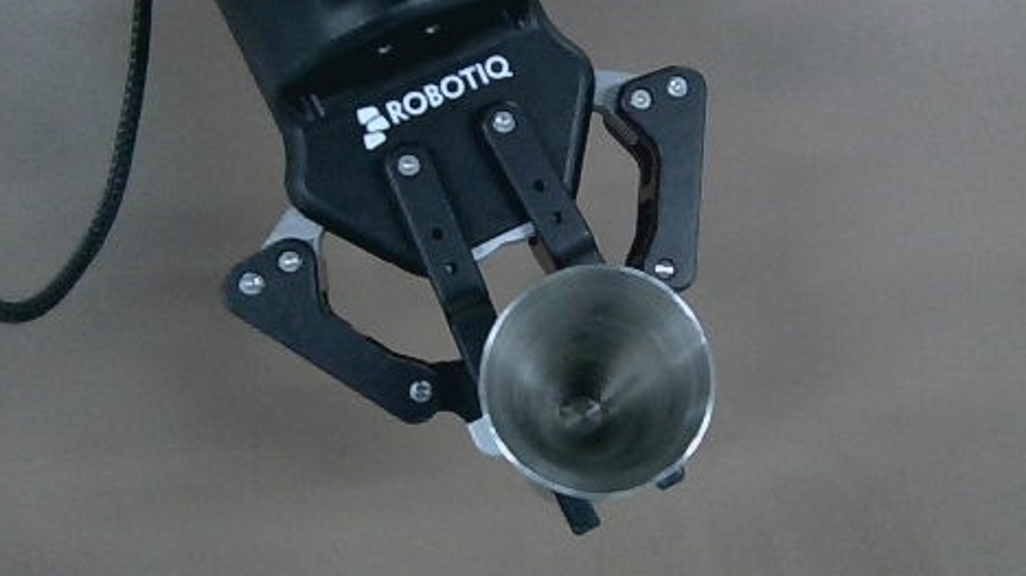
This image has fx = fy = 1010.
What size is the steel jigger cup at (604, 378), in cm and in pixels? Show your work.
Real size ≈ 4.9 cm
Edge pixels: (482, 409), (710, 352)
Size in the image = sqrt((710 - 482)^2 + (409 - 352)^2) = 235 px
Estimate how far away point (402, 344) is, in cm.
43.9
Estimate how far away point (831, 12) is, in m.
0.54
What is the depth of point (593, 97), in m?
0.27
